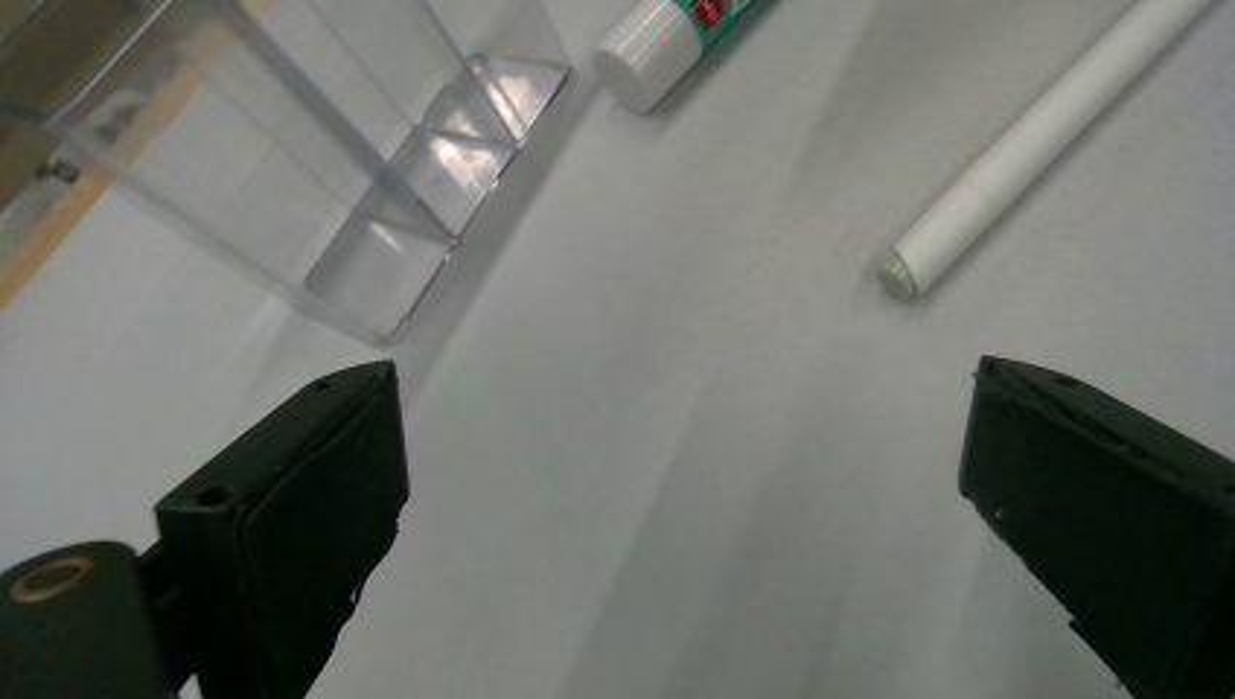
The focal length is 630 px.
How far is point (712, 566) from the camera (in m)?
0.142
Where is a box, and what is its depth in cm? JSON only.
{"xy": [295, 161], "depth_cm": 16.0}
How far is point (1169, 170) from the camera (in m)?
0.147
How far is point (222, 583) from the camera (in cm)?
5.9
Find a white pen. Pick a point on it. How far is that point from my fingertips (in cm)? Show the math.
Where the fingertips would meet: at (672, 391), depth ≈ 11.4 cm
White pen: at (1038, 138), depth ≈ 15.0 cm
Forward = object depth - fingertip depth = 15.0 - 11.4 = 3.6 cm
Right of the fingertips ≈ 9.1 cm
Down from the fingertips ≈ -5.8 cm
Distance = sqrt(forward^2 + right^2 + down^2) = sqrt(3.6^2 + 9.1^2 + (-5.8)^2) = 11.4 cm
